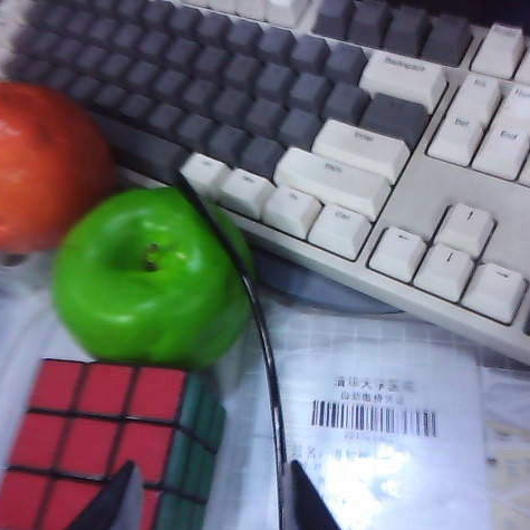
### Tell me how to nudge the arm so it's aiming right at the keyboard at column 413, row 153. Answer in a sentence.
In the wrist camera view, aligning the jaws with the keyboard at column 413, row 153 takes a move of 7.3 cm right and 0.7 cm up.

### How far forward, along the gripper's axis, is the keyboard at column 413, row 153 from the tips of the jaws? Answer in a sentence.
Projected onto the approach axis, the distance from the fingertips to the keyboard at column 413, row 153 comes to 15.7 cm.

